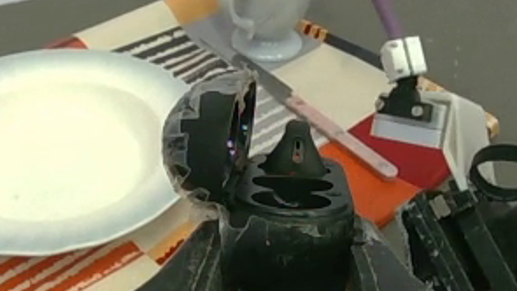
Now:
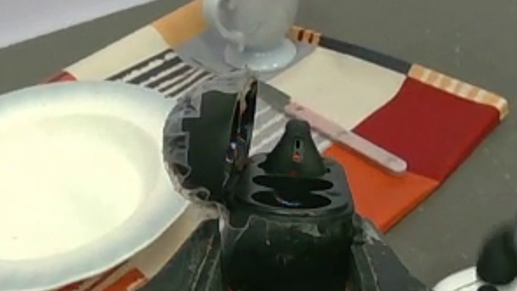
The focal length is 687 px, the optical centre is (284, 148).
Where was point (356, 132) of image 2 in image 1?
[352, 133]
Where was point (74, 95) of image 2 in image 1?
[83, 64]
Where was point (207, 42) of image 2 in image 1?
[217, 25]
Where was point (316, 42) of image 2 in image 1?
[322, 38]
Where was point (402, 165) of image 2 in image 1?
[393, 171]
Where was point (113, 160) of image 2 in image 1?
[116, 132]
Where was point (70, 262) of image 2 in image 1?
[72, 229]
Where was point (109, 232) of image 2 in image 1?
[109, 204]
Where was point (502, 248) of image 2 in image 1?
moved
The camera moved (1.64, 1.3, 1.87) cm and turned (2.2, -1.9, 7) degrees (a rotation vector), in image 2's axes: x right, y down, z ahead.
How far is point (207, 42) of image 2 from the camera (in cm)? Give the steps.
In image 1: (217, 25)
Lens distortion: small
With the camera's turn undone = (217, 25) rotated by (-2.2, 1.9, -7) degrees = (227, 60)
Shift in x = 227 − 207 = 20 px
Pixels from centre = 227 − 284 = -57 px
Depth = (focal length × move right − pixels from centre × move ahead) / shift = (687 × 1.64 − (-57) × 1.87) / 20 = (1126.68 − (-106.59)) / 20 = 1233.27 / 20 = 61.7 cm
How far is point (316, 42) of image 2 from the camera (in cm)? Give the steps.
In image 1: (322, 38)
Lens distortion: small
With the camera's turn undone = (322, 38) rotated by (-2.2, 1.9, -7) degrees = (333, 59)
Shift in x = 333 − 316 = 17 px
Pixels from centre = 333 − 284 = 49 px
Depth = (focal length × move right − pixels from centre × move ahead) / shift = (687 × 1.64 − 49 × 1.87) / 17 = (1126.68 − 91.63) / 17 = 1035.05 / 17 = 60.9 cm
